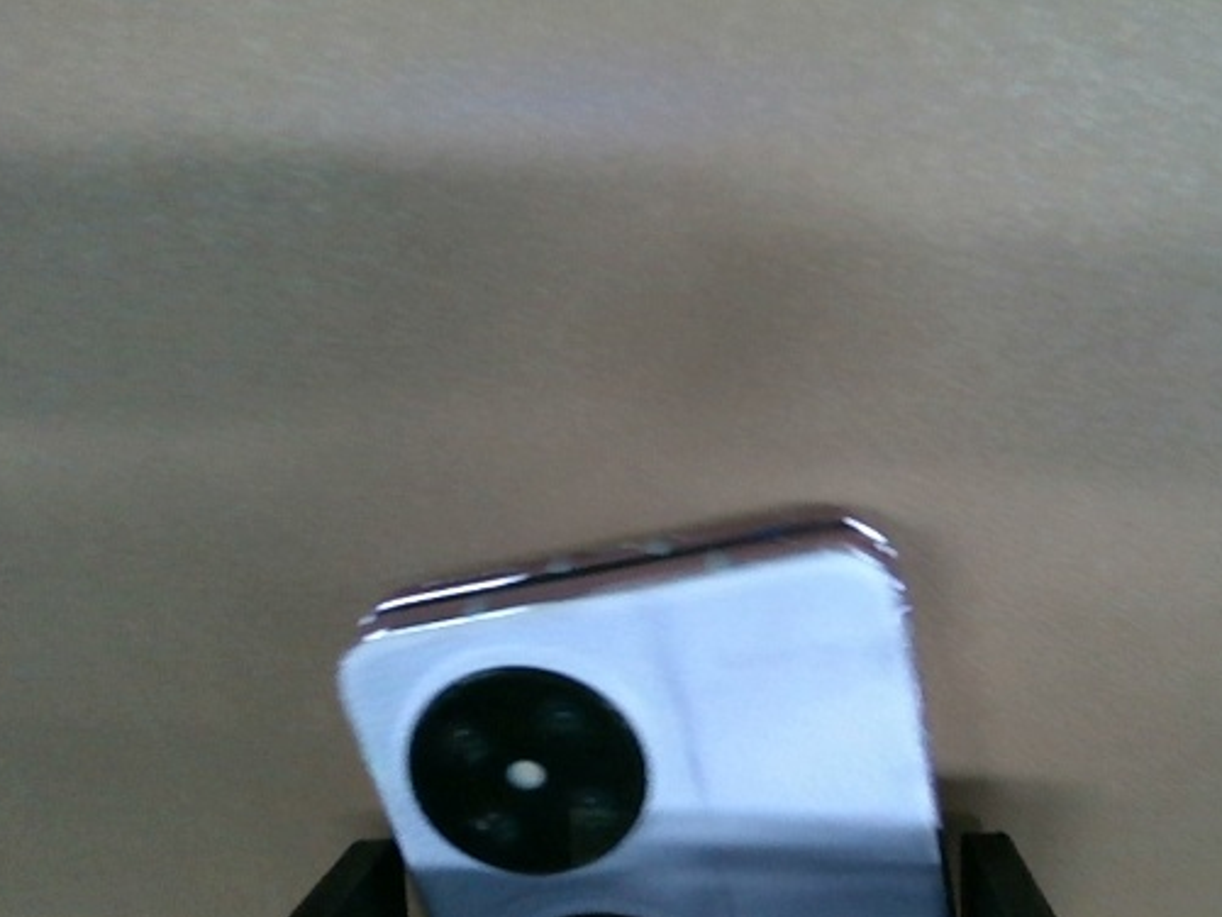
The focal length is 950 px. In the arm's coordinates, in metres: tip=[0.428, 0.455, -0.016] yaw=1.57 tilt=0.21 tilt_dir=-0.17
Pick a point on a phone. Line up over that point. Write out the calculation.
Phone: at (669, 813)
Where the gripper would land: (685, 852)
Offset right in the picture ≈ 0.001 m
Offset up in the picture ≈ 0.030 m
Picture right, in the arm's axes = (cos(yaw), sin(yaw)) = (cos(1.57), sin(1.57)) = (0.001, 1.000)
Picture up, in the arm's axes = (-sin(yaw), cos(yaw)) = (-1.000, 0.001)
Move = offset right · picture right + offset up · picture up = 0.001 · (0.001, 1.000) + 0.030 · (-1.000, 0.001) = (-0.030, 0.001) m
Target = tip + move = (0.428, 0.455) + (-0.030, 0.001) = (0.398, 0.456) m
Distance to move = √((-0.030)² + 0.001²) = 0.030 m
Lined up already (within 0.02 m)? 0.030 ≥ 0.02, so no
